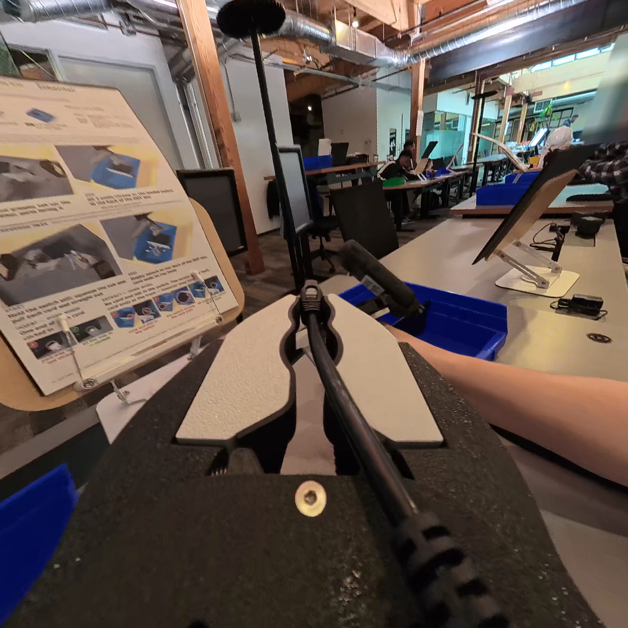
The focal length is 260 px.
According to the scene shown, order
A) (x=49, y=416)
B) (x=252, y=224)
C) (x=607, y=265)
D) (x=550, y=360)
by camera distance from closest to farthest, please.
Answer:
(x=550, y=360)
(x=607, y=265)
(x=49, y=416)
(x=252, y=224)

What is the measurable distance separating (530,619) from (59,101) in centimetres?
66.1

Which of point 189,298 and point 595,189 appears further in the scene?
point 595,189

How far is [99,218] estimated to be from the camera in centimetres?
37.7

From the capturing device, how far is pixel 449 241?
1305 mm

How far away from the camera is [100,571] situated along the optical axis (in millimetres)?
40

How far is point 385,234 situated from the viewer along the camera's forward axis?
4.959 feet

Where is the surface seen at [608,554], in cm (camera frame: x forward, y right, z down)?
(24.8, 27.7, 22.6)

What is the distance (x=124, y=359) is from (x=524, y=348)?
0.693 meters

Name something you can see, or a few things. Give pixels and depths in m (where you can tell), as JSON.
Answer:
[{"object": "black cord", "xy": [343, 391]}, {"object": "black plug", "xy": [311, 295], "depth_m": 0.132}, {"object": "bare forearm", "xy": [509, 411], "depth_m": 0.285}]

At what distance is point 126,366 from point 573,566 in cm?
53.6

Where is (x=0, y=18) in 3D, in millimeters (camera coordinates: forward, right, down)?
(2154, -2566, -2419)

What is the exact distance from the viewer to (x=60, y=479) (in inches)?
10.90

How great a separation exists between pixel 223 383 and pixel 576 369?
61.3cm

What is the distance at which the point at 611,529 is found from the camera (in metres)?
0.263

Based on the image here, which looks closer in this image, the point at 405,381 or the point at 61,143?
the point at 405,381

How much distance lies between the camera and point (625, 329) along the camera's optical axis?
528 millimetres

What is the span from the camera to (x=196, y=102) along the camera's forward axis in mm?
3932
